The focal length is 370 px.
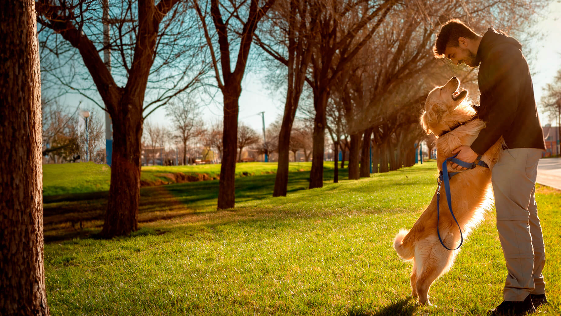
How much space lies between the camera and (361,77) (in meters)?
23.6

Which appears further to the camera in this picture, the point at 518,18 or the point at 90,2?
the point at 518,18

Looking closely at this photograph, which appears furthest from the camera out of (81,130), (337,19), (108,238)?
(337,19)

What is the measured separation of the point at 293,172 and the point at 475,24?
2854 cm

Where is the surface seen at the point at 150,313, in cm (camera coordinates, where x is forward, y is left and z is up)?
(324, 115, -137)

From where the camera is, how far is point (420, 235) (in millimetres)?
3261

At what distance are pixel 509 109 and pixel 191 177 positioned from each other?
31.2m

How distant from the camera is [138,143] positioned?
293 inches

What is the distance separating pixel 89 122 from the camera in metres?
8.41

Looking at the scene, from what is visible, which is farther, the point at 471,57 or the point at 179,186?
the point at 179,186

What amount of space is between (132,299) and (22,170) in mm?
1749

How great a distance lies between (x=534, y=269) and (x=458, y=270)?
106 cm

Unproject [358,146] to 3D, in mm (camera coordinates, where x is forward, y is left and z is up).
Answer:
(23943, -5082, 753)

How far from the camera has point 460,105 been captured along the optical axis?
3320 millimetres

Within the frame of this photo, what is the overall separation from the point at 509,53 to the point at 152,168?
109 feet

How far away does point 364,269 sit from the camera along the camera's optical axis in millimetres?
4245

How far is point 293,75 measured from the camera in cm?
1468

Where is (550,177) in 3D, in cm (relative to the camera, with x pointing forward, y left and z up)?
(1682, -1229, -87)

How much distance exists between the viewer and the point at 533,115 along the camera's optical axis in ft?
9.38

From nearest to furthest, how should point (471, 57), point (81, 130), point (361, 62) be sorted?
point (471, 57)
point (81, 130)
point (361, 62)

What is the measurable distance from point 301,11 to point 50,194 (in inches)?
639

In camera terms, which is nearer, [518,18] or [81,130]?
[81,130]

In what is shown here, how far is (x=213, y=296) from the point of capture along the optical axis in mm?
3612
